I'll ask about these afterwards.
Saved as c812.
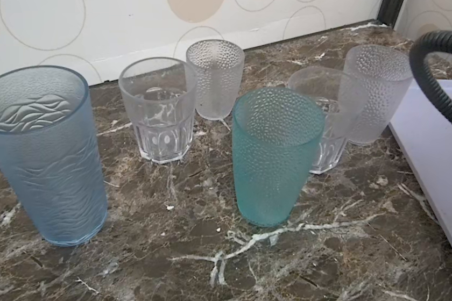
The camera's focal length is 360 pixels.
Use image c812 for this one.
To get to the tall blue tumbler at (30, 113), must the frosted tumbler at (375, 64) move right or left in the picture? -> left
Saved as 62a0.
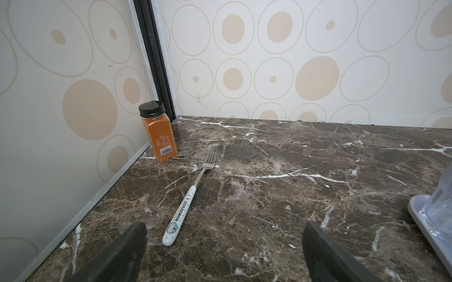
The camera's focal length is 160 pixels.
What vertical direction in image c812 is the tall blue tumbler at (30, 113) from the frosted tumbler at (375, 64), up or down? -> down
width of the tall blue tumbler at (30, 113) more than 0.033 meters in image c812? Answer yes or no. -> Yes.
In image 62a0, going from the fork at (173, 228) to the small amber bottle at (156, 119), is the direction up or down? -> up
